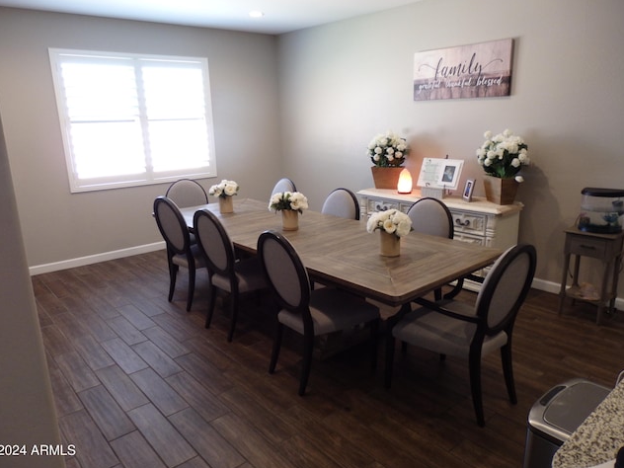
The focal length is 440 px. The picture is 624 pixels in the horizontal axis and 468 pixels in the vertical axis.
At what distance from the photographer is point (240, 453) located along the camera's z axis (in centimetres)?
204

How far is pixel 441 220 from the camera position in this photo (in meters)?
3.04

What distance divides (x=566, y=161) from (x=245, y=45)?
4051 millimetres

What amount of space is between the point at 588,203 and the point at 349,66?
298 cm

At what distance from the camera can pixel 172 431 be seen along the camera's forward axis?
86.5 inches

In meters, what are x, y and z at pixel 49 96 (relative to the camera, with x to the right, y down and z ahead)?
(-2.61, -1.37, 4.40)

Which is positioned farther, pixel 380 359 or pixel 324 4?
pixel 324 4

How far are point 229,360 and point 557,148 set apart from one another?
3.01m

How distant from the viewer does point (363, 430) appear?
216 centimetres

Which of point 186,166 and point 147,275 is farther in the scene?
point 186,166

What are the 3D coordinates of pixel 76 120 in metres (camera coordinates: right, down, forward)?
(-2.44, -1.17, 4.58)

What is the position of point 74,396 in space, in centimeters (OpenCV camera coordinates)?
(-135, 93, 251)

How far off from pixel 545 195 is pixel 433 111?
4.34 feet

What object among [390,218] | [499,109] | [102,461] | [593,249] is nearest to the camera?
[102,461]

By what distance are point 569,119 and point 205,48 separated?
4.04m

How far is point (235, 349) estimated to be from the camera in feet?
9.82

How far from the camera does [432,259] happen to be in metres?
2.50

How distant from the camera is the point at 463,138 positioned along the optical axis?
4143 millimetres

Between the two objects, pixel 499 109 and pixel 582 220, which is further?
pixel 499 109

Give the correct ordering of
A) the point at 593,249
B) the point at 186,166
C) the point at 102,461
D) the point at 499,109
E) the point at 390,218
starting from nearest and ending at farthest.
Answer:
the point at 102,461, the point at 390,218, the point at 593,249, the point at 499,109, the point at 186,166

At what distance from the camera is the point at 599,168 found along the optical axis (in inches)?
132

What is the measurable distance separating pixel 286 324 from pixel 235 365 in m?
0.54

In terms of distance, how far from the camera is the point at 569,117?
3.45 metres
